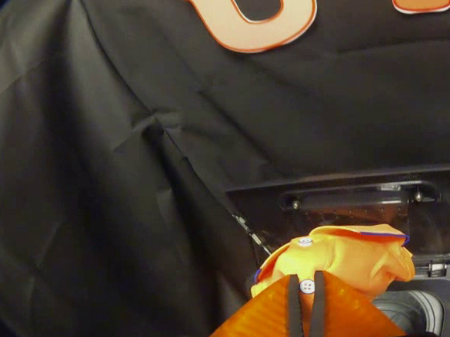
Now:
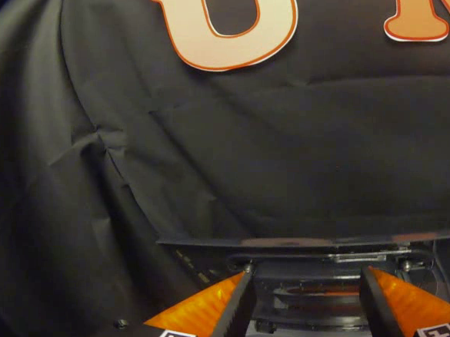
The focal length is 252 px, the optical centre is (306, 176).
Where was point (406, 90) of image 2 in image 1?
[422, 55]
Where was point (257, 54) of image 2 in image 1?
[287, 34]
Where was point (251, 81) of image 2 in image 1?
[286, 57]
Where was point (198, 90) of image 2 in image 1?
[240, 68]
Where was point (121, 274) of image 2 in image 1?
[183, 238]
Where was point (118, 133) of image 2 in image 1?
[173, 113]
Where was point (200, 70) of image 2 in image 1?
[239, 52]
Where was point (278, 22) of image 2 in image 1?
[300, 6]
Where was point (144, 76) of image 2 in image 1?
[188, 62]
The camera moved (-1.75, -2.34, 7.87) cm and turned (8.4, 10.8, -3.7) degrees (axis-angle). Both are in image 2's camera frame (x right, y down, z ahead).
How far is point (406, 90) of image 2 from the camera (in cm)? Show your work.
Match in image 1: (422, 55)
Lens distortion: too large to triangulate
Depth by eye ≈ 40.1 cm
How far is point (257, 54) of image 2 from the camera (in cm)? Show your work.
Match in image 1: (287, 34)
Lens distortion: too large to triangulate
Depth by eye ≈ 40.2 cm
